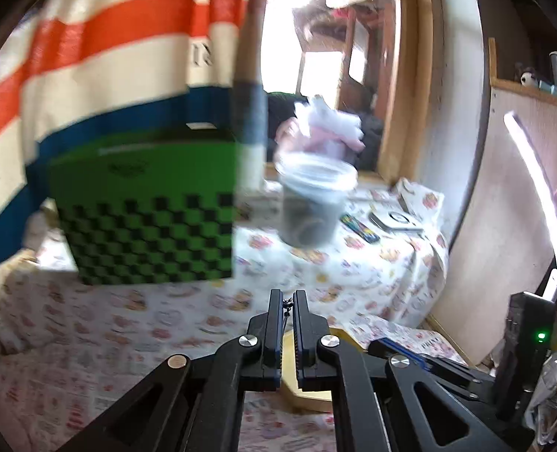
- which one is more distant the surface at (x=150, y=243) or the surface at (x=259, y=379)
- the surface at (x=150, y=243)
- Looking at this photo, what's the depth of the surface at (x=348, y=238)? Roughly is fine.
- approx. 317 millimetres
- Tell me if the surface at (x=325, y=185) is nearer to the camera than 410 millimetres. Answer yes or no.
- yes
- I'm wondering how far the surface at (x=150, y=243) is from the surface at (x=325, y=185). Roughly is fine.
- approx. 185 millimetres
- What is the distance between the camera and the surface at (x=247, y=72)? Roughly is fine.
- approx. 177 millimetres
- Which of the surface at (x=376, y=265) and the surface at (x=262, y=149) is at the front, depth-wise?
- the surface at (x=262, y=149)
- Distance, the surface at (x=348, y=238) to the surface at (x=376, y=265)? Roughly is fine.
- approx. 57 millimetres
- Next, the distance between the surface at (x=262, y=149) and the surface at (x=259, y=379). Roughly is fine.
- approx. 220 millimetres
